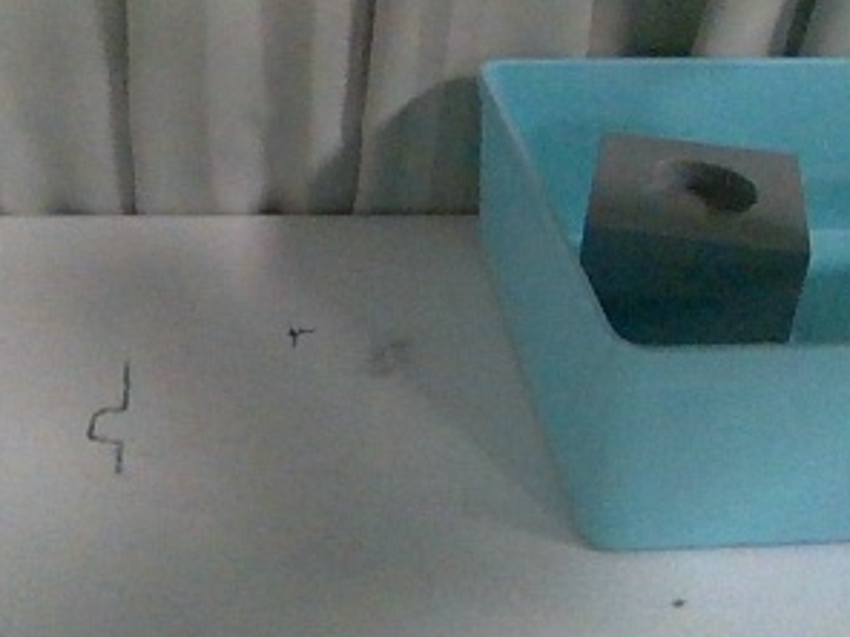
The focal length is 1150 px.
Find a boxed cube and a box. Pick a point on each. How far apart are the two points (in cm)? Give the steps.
Boxed cube: pixel (699, 228), depth ~ 46.9 cm
Box: pixel (679, 463), depth ~ 40.0 cm
Difference across the image ~ 8.8 cm
Depth difference = 46.9 - 40.0 = 6.9 cm
Total distance = sqrt(difference across the image**2 + depth difference**2) = sqrt(8.8**2 + 6.9**2) = 11.2 cm
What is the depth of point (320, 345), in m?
0.54
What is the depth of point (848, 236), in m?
0.62
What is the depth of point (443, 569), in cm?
42.4
